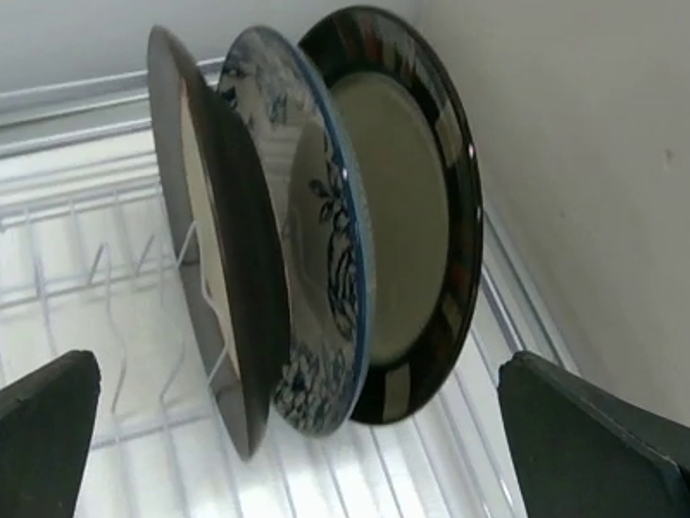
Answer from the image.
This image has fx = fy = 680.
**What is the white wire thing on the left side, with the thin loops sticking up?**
It is a dish rack.

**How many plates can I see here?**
There are three plates.

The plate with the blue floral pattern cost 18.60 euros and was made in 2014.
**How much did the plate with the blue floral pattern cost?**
It cost 18.60 euros.

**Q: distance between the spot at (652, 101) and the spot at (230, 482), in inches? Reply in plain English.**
Around 13.3 inches, point to point.

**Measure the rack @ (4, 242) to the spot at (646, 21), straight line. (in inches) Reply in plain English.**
~17.1 inches

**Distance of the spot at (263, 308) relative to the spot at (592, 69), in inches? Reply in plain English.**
Just about 11.3 inches.

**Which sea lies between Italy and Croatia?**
The Adriatic Sea lies between Italy and Croatia.

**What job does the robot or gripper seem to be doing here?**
Racking or unloading dishes

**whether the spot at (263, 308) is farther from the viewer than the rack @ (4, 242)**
no

